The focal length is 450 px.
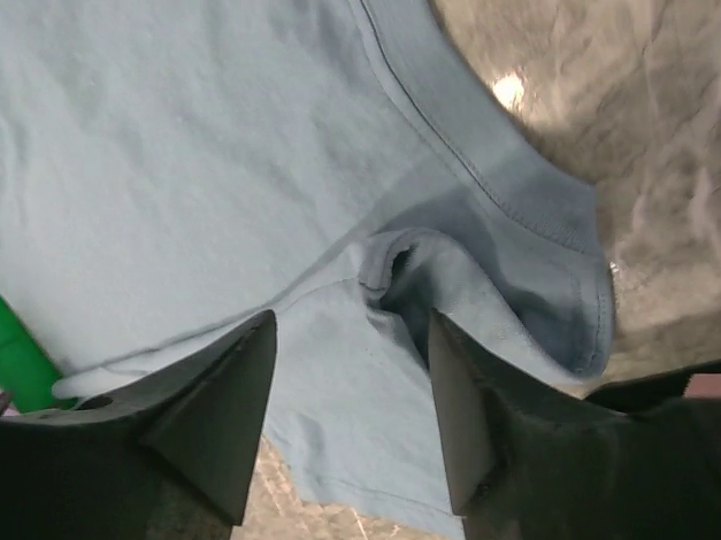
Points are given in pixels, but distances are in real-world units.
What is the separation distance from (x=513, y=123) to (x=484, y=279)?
0.06m

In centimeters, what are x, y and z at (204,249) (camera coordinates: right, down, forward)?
(-9.8, -1.3, 28.4)

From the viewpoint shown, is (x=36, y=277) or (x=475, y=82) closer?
(x=475, y=82)

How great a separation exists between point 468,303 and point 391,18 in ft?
0.35

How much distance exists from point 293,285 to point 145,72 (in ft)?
0.45

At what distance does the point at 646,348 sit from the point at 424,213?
0.09 meters

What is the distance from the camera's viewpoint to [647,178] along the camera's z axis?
0.435ft

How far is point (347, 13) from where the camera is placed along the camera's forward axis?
0.16m

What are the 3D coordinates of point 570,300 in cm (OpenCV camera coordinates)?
(7.7, 1.1, 16.3)

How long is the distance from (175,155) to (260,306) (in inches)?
3.93

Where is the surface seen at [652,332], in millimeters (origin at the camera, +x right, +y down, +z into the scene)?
(100, 22, 153)

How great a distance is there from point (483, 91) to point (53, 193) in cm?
36.8

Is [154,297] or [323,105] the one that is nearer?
[323,105]

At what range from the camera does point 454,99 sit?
0.15m

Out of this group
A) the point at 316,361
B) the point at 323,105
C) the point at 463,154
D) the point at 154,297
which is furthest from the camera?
the point at 154,297

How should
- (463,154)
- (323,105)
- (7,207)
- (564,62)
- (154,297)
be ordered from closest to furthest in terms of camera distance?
(564,62)
(463,154)
(323,105)
(154,297)
(7,207)

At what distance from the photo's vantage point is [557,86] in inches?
5.31

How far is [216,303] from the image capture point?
306mm

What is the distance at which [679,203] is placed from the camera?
13.1cm

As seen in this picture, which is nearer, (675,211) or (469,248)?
(675,211)

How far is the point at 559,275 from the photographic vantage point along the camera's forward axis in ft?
0.53

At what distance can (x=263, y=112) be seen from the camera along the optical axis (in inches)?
8.04

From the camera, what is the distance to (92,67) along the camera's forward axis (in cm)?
26.1
